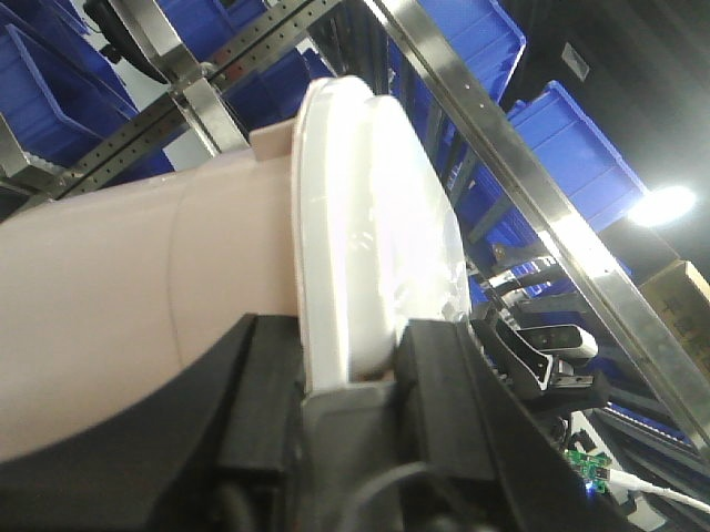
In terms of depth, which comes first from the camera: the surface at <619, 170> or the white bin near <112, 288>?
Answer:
The white bin near <112, 288>
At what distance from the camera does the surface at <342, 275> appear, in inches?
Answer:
Approx. 4.0 inches
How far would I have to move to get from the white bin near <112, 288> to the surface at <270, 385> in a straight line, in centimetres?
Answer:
Approx. 6.2 centimetres
